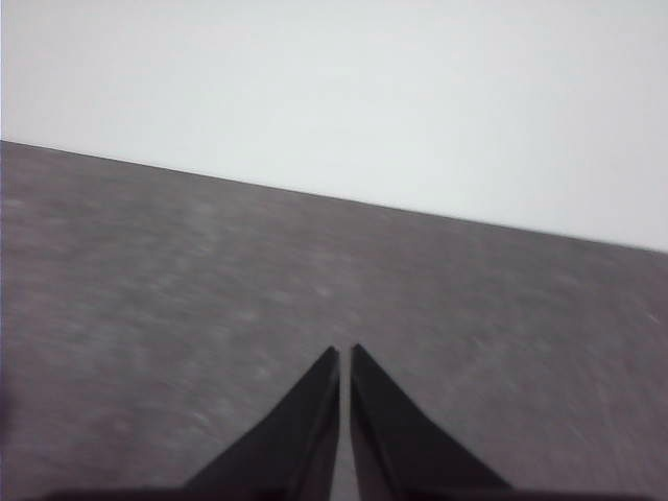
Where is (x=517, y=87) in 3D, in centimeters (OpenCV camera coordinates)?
(22.8, -21.1, 61.6)

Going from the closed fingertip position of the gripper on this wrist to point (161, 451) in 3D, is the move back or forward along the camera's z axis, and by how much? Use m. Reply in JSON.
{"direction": "forward", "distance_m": 0.184}

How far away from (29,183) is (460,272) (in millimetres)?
572

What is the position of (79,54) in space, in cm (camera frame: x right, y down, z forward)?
(-37.3, -27.6, 67.1)

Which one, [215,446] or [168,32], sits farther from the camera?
[168,32]

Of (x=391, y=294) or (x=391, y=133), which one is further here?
(x=391, y=133)

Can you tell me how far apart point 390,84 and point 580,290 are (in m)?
0.36

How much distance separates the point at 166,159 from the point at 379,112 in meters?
0.34

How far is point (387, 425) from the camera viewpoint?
0.08 m

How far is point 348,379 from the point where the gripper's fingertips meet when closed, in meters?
0.28

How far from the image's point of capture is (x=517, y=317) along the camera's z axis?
19.89 inches

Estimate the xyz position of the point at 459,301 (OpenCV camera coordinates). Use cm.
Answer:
(12.9, 5.7, 51.9)

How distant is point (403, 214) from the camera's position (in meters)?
0.71

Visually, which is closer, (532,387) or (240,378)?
(240,378)

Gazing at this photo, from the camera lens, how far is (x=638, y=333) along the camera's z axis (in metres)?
0.51

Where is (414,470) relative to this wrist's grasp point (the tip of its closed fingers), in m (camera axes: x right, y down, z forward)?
(0.010, 0.003, -0.053)

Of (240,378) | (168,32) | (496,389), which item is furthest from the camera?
(168,32)

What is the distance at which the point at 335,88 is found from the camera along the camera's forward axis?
64.6cm

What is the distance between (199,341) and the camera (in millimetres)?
404

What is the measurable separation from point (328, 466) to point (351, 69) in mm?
603

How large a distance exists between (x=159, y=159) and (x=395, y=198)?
37.0 cm

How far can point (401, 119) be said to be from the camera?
2.148 feet

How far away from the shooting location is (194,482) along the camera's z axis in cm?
6.9

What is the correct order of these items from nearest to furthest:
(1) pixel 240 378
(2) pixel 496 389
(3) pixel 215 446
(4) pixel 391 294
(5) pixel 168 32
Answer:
(3) pixel 215 446
(1) pixel 240 378
(2) pixel 496 389
(4) pixel 391 294
(5) pixel 168 32

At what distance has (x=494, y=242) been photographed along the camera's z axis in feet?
2.18

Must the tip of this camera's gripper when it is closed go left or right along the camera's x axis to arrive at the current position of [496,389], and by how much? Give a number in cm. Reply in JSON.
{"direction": "right", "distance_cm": 13.0}

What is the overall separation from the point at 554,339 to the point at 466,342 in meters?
0.10
